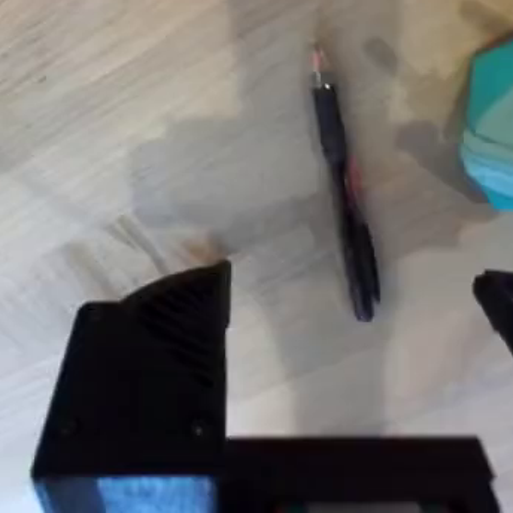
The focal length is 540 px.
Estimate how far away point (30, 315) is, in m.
0.294
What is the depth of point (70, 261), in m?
0.282
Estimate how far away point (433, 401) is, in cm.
32.8
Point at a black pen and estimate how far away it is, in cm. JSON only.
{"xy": [358, 251], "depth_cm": 27.8}
